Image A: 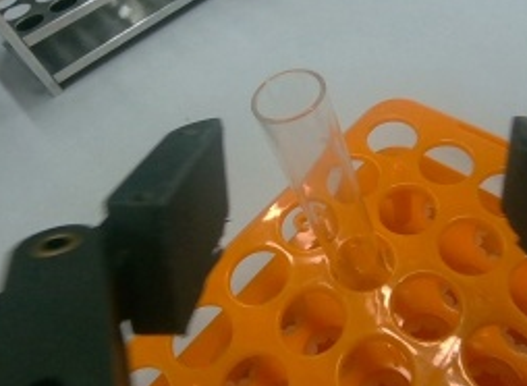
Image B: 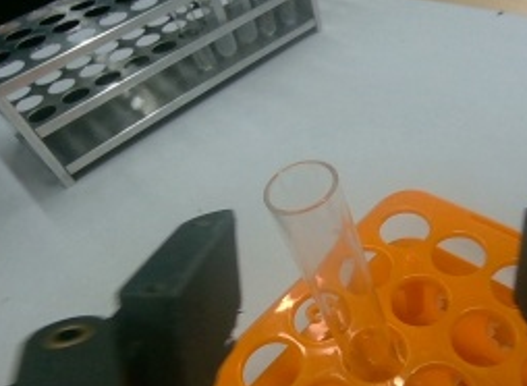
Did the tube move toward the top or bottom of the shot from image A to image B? Bottom.
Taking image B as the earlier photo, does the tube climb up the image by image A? Yes.
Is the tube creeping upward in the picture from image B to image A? Yes.
